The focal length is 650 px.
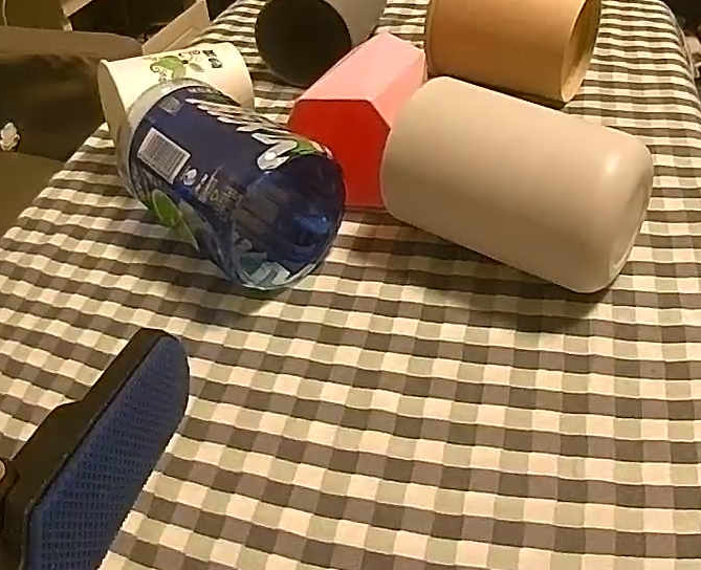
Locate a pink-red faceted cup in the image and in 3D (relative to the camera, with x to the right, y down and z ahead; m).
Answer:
(362, 108), at (0.005, -0.080, 0.287)

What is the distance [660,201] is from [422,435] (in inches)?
6.75

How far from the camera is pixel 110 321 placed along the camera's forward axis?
29.3cm

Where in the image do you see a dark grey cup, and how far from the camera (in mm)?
[320, 24], 391 mm

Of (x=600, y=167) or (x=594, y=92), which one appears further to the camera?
(x=594, y=92)

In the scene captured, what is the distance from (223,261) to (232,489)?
9.3 centimetres

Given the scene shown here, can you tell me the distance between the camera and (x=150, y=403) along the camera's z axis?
104 mm

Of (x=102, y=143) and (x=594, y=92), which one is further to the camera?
(x=102, y=143)

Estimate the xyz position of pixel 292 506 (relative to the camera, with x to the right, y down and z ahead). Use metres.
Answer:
(-0.022, 0.079, 0.220)

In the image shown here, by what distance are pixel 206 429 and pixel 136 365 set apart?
154mm

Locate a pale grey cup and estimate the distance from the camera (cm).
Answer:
(513, 181), 23.9 cm

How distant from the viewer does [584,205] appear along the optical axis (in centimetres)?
22.6

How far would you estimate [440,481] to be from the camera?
0.218m

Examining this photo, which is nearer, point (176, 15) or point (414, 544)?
point (414, 544)

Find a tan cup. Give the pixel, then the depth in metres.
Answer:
(513, 35), 0.335 metres

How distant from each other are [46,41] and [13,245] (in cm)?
54.9

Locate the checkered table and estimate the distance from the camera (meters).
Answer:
[440, 496], 0.214 meters

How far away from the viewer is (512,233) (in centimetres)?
24.7

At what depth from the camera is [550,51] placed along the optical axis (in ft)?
1.081

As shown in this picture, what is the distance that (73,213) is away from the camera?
0.354 m

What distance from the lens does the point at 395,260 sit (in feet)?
0.976

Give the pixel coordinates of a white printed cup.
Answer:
[173, 69]

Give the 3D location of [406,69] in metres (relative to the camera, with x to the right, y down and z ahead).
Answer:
(0.028, -0.112, 0.324)
